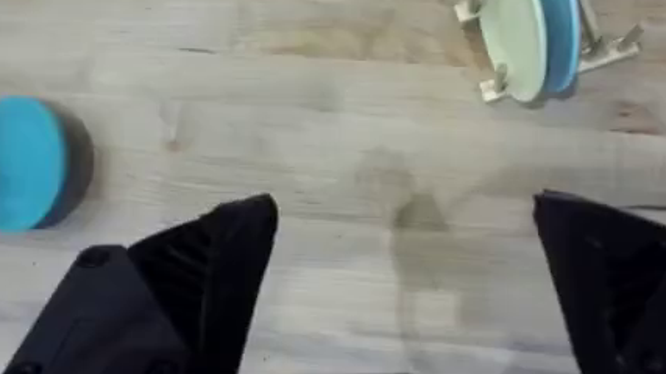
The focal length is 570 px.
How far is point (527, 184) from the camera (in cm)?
46.2
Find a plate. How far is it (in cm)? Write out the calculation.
Position in the image: (16, 161)
Endpoints: (29, 97), (29, 229)
Size in the image = 229 - 97 = 132 px
True size ~ 11.4 cm
Depth = focal length * true size / size in the image = 570 * 11.4 / 132 = 49.2 cm
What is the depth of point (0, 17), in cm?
51.2
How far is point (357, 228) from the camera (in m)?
0.47
